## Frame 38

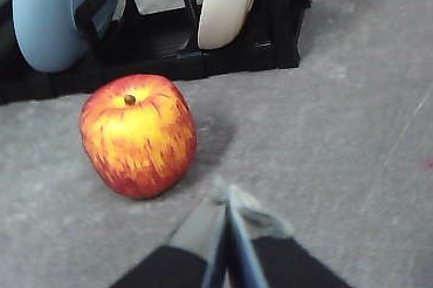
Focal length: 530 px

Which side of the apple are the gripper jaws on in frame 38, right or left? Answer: Right.
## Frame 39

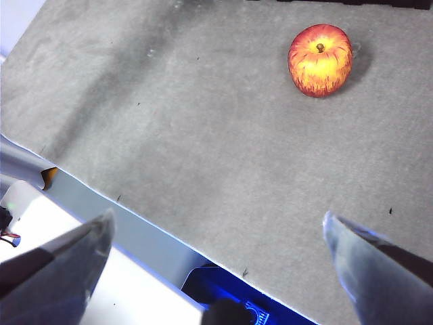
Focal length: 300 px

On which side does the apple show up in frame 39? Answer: Right.
